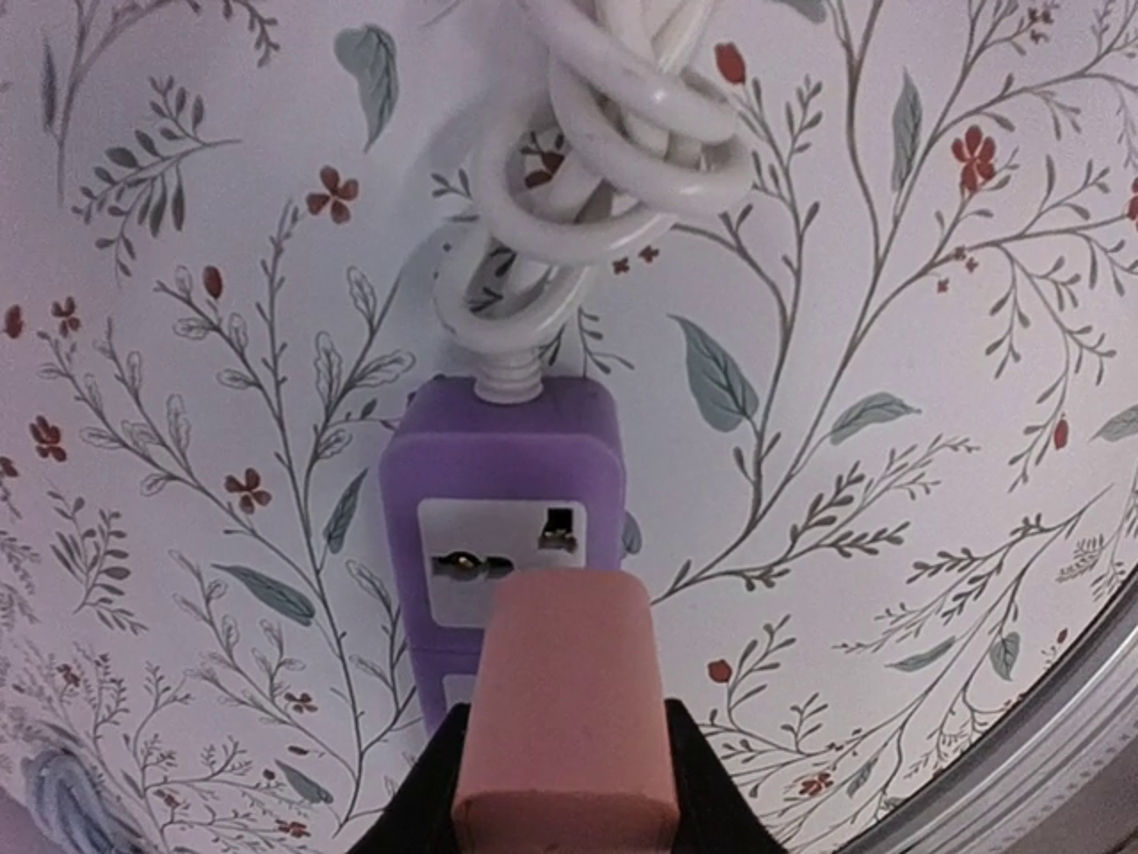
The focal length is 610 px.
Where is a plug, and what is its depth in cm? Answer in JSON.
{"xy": [495, 490], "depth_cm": 11.6}
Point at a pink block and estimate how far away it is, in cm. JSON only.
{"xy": [566, 757], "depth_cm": 6.2}
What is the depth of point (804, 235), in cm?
12.6
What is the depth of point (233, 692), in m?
0.18
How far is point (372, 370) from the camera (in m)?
0.14
